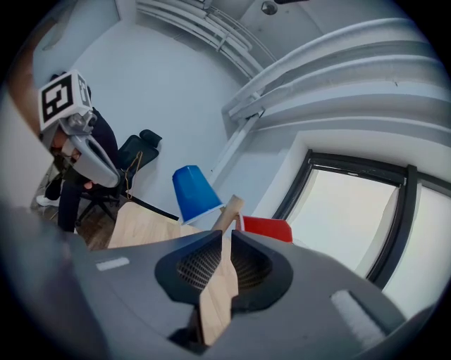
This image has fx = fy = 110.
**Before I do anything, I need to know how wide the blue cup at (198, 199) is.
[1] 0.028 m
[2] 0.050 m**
2

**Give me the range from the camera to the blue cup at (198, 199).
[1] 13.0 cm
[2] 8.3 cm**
1

